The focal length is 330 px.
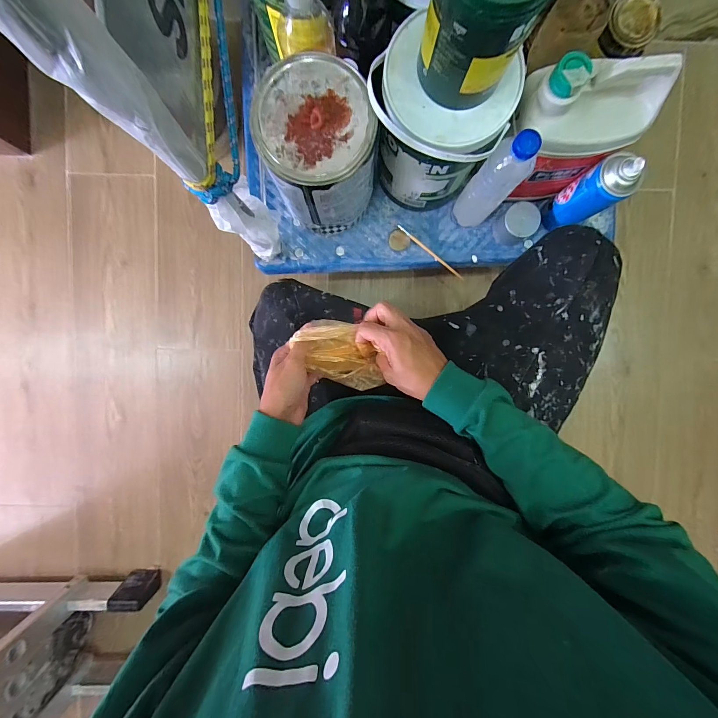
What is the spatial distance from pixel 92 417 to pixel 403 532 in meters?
0.82

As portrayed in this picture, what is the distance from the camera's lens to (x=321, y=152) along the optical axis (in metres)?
0.42

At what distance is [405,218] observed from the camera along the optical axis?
620 millimetres

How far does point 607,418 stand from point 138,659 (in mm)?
935

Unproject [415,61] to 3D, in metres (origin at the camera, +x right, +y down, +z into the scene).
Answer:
(0.069, -0.361, 0.401)

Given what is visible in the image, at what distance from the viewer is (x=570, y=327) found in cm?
41.5

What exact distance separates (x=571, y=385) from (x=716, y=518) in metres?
0.78

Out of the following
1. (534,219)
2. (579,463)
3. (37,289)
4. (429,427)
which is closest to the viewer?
(579,463)

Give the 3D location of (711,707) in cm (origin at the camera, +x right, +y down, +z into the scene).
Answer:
(18.8, 18.6, 17.6)

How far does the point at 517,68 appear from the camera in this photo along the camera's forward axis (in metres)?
0.40

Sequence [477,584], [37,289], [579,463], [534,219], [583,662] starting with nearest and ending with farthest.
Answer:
[583,662] < [477,584] < [579,463] < [534,219] < [37,289]

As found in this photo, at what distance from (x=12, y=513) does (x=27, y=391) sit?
30.4 centimetres

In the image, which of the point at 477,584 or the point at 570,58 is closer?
the point at 477,584

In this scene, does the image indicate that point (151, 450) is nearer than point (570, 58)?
No

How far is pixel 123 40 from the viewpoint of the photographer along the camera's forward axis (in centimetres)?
22.9

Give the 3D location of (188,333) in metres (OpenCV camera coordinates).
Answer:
(-0.400, -0.059, 0.777)

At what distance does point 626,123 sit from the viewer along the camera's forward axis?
0.43 meters

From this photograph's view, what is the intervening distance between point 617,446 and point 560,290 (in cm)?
59.0

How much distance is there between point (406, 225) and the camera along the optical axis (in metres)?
0.62

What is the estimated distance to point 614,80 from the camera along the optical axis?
0.38 m

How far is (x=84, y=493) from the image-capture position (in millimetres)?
781

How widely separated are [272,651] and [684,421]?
39.60 inches
